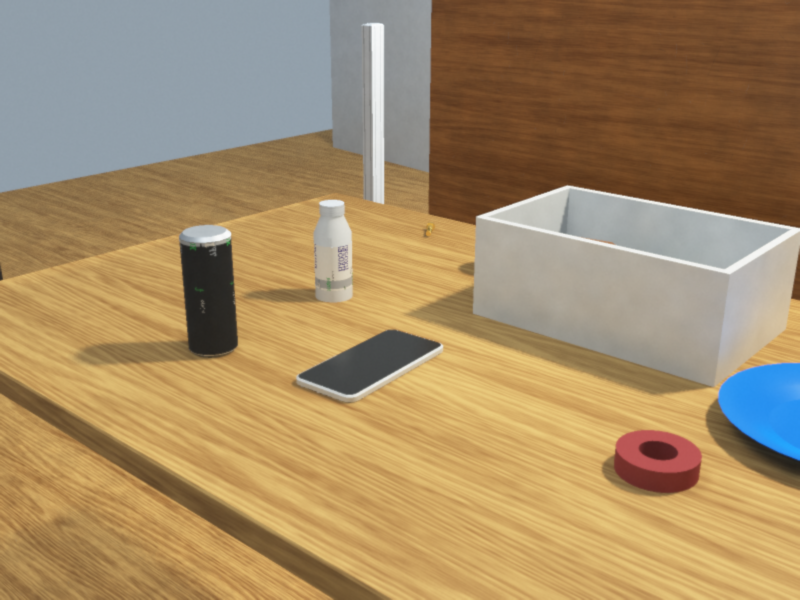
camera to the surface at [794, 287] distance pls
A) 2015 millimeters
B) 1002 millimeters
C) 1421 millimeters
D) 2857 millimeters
C)

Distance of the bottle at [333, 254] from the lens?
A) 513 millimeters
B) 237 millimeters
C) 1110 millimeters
C)

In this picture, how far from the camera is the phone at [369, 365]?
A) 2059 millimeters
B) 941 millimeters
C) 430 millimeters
B)

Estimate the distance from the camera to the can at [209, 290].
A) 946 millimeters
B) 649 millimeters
A)

